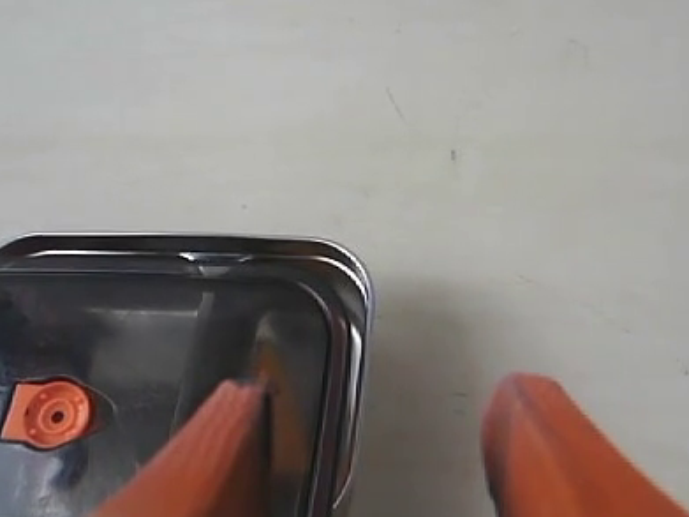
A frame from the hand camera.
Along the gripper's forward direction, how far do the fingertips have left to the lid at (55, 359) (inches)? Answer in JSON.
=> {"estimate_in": 10.4}
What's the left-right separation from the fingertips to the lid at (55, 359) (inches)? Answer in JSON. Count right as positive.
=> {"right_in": -6.1}
